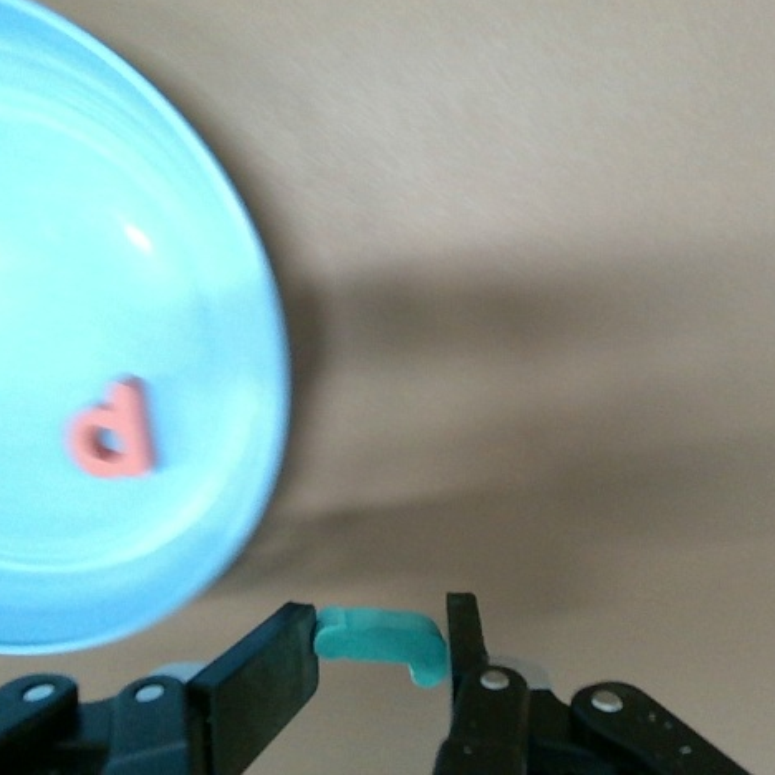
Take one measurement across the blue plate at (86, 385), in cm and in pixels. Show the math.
Real size ~ 17.8 cm
Edge pixels: (84, 33), (84, 646)
Size in pixels = 646 - 33 = 613 px
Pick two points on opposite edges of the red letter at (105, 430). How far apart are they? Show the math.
Real size ~ 2.5 cm
Edge pixels: (68, 437), (147, 424)
Size in pixels = sqrt((147 - 68)**2 + (437 - 424)**2) = 80 px
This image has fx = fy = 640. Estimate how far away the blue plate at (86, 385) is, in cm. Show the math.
Distance = focal length * real size / size in pixels = 640 * 17.8 / 613 = 18.6 cm
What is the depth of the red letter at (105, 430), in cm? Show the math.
Distance = focal length * real size / size in pixels = 640 * 2.5 / 80 = 20.0 cm
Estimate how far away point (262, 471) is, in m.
0.184
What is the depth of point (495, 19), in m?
0.175
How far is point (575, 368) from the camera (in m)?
0.198
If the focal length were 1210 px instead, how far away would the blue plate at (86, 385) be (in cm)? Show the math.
Distance = focal length * real size / size in pixels = 1210 * 17.8 / 613 = 35.1 cm
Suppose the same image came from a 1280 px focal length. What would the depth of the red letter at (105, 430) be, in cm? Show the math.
Distance = focal length * real size / size in pixels = 1280 * 2.5 / 80 = 40.0 cm
